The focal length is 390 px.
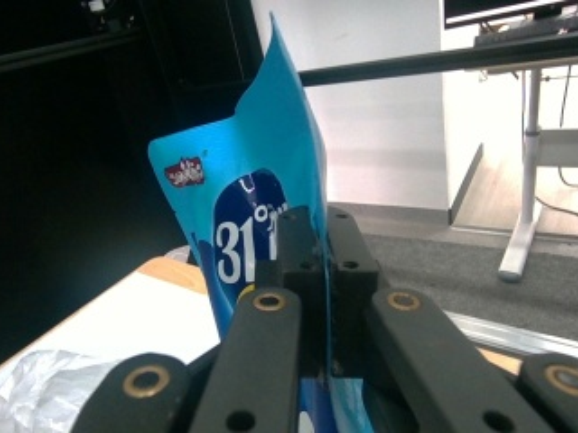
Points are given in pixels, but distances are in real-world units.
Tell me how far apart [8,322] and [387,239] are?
1403 millimetres

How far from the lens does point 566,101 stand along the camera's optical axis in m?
1.417

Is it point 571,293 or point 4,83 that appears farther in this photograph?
point 571,293

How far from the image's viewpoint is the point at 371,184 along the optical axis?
1.799 metres

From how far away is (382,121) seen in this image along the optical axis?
5.278 ft

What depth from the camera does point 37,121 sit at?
117.8 centimetres

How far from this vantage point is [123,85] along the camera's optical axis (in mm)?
1352

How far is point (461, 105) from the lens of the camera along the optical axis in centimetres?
167.9

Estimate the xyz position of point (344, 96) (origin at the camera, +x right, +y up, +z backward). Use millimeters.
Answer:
(227, 497, -1630)

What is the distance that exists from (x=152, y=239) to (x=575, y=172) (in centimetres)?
187.4

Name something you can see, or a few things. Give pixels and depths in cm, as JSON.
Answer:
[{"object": "pouch", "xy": [259, 224], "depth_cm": 16.0}]

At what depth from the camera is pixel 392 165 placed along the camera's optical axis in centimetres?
168.8

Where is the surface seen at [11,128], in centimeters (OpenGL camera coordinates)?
(-81.6, 25.8, -112.8)

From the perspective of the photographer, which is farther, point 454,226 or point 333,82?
point 454,226

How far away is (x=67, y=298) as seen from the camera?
133.3cm

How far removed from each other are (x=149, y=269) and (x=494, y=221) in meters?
1.462

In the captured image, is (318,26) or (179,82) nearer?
(179,82)

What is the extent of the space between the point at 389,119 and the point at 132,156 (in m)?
1.008
